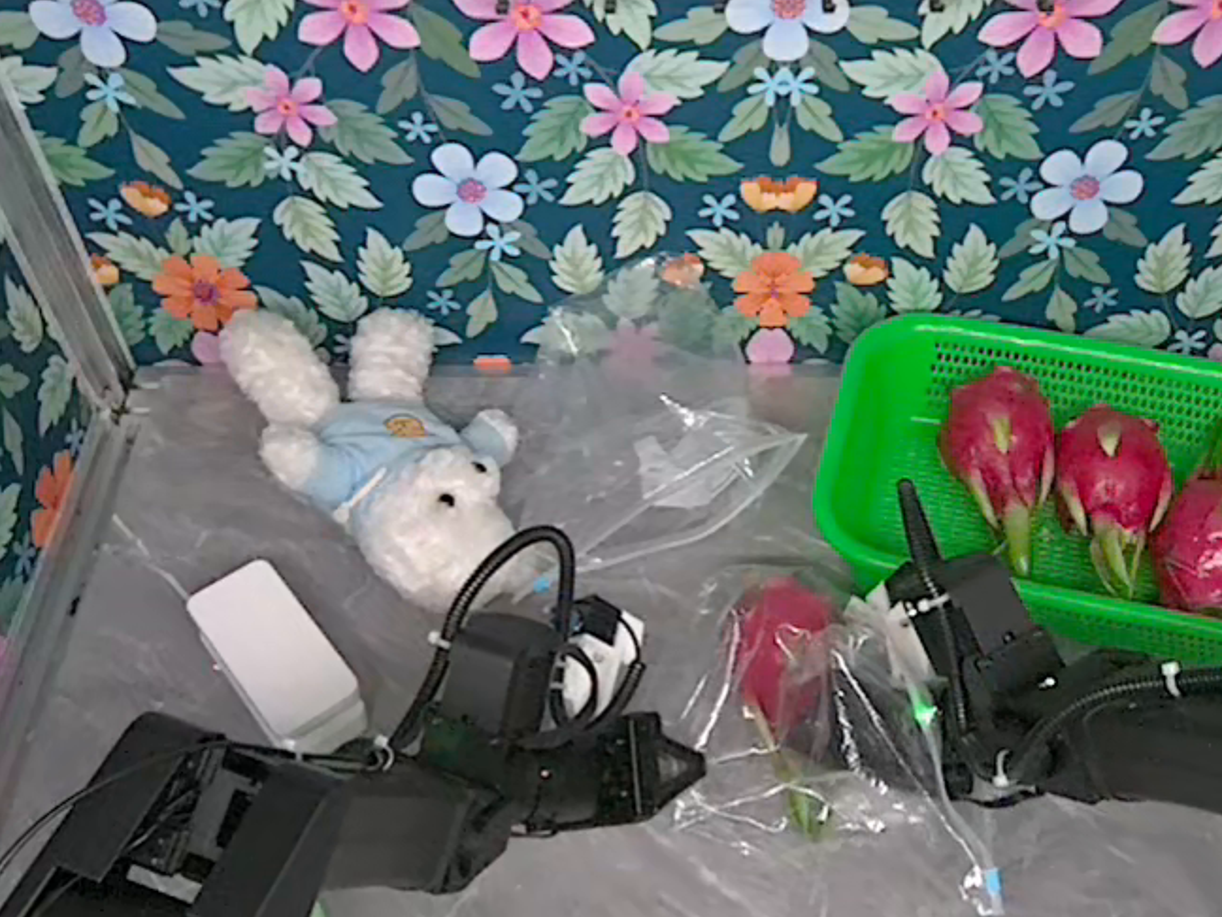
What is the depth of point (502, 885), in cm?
93.0
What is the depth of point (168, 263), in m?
1.164
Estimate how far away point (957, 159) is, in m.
1.096
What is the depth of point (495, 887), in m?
0.926
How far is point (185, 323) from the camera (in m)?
1.218
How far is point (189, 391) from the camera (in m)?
1.225
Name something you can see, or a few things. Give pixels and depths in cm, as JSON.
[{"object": "white plush bear toy", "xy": [368, 440], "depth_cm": 105.4}]
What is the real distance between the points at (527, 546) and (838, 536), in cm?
28.2
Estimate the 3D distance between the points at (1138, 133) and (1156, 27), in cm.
9.2
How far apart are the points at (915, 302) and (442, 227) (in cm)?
40.9
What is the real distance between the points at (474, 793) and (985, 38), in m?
0.659
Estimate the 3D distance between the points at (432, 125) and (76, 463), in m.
0.457
